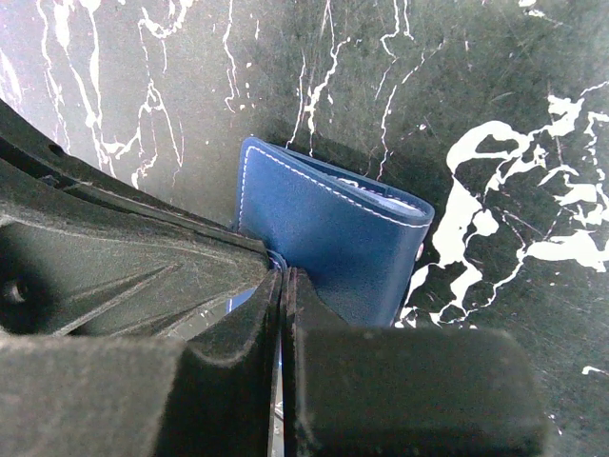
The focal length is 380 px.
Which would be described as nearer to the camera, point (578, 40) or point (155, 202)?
point (578, 40)

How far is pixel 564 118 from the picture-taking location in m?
0.094

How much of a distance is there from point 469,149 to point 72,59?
21.0cm

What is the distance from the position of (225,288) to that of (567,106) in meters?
0.120

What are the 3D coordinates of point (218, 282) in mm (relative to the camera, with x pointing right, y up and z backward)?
(-32, -18, -138)

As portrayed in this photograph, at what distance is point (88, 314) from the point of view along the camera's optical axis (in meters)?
0.116

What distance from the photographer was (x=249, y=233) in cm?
15.7

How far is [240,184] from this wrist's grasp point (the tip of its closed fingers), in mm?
40

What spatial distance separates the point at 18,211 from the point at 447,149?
0.386 feet

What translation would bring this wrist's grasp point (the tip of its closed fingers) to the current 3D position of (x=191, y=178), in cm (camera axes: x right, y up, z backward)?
(-4.9, 4.4, -3.9)

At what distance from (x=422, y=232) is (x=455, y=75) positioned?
0.153 feet

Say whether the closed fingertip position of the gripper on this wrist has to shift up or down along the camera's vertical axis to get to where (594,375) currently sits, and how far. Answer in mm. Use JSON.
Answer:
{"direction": "down", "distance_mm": 29}

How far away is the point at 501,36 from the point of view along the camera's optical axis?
94 mm

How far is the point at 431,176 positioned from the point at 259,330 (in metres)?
0.074

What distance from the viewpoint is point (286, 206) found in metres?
0.139

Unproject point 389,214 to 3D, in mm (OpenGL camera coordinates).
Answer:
(26, 5, -116)

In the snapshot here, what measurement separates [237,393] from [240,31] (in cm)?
12.8

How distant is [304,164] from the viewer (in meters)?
0.132

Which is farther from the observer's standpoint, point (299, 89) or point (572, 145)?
point (299, 89)

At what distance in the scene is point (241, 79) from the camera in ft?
0.476

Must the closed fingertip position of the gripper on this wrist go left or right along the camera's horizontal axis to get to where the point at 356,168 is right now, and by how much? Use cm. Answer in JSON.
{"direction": "right", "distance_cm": 2.6}

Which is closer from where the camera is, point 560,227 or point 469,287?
point 560,227

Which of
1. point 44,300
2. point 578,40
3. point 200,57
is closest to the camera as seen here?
point 578,40

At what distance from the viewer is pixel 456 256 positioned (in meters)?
0.127

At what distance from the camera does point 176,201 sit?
0.668 feet

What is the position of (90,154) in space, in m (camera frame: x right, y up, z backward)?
(-0.135, 0.049, -0.235)

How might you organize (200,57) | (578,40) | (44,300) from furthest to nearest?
(200,57) > (44,300) > (578,40)
